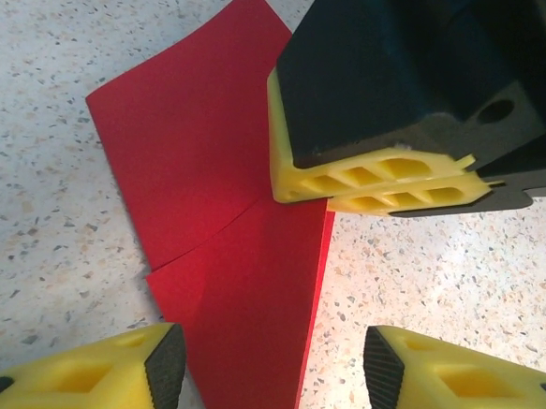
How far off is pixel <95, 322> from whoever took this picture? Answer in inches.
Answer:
Looks like 5.1 in.
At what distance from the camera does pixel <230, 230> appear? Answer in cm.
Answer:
I'd estimate 14.6 cm.
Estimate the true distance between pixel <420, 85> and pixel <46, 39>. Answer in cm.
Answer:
~19.9 cm
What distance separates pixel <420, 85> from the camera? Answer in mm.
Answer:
I'd say 66 mm.
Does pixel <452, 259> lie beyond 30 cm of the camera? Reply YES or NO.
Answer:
NO
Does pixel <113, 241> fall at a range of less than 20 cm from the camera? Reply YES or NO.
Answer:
YES
